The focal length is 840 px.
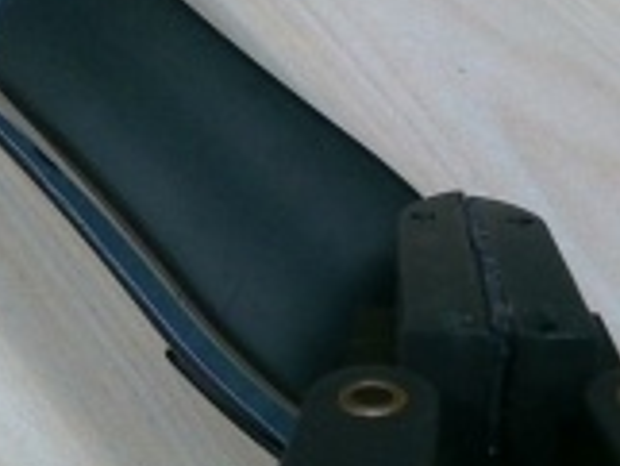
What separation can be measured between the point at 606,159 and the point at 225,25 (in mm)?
97

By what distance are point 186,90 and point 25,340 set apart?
92 mm

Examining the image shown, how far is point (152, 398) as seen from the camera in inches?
7.08

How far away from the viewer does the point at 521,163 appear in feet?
0.630

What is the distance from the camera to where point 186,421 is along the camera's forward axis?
178mm

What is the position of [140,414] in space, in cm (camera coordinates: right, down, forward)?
(-3.5, 3.8, 17.9)

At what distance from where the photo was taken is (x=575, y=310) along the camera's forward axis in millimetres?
82

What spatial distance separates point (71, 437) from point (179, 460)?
2.3 cm

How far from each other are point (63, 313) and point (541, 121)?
0.117 meters

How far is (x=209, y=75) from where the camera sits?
0.390 ft

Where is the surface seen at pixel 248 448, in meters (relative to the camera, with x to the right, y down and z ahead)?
(-0.012, 0.045, 0.176)

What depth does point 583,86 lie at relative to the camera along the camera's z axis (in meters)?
0.197

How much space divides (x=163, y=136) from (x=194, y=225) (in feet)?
0.043

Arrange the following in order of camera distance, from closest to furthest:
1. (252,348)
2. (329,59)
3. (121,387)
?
1. (252,348)
2. (121,387)
3. (329,59)

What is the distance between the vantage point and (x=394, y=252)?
10.4 centimetres

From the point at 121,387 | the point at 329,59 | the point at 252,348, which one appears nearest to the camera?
the point at 252,348

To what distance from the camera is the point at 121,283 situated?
0.609 feet

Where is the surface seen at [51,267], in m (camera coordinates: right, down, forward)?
(-0.056, 0.008, 0.189)

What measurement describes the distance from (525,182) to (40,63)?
10.9 centimetres

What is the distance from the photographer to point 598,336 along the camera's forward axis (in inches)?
3.20

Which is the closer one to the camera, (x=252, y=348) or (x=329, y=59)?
(x=252, y=348)

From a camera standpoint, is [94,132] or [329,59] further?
[329,59]
